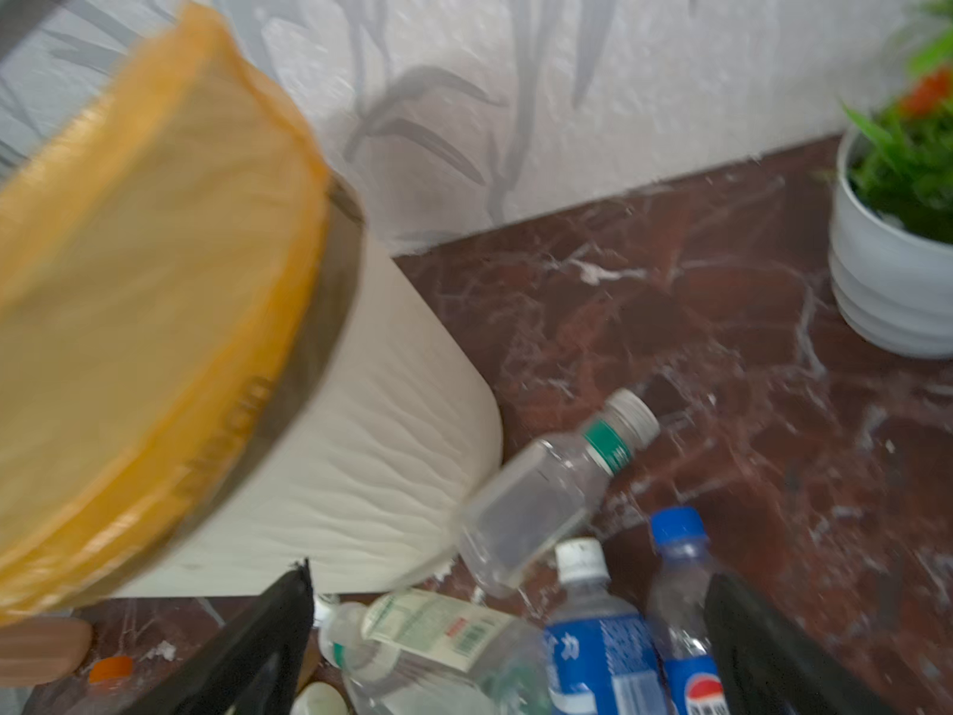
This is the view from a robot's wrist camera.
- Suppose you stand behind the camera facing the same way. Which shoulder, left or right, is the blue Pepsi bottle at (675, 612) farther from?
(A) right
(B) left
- B
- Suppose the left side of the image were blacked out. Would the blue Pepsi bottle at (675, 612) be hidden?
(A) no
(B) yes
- A
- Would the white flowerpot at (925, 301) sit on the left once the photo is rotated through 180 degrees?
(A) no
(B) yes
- B
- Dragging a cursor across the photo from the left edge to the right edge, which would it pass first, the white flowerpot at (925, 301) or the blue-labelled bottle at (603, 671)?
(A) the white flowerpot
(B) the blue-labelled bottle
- B
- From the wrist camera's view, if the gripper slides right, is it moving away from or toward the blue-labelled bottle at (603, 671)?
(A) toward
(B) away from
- A
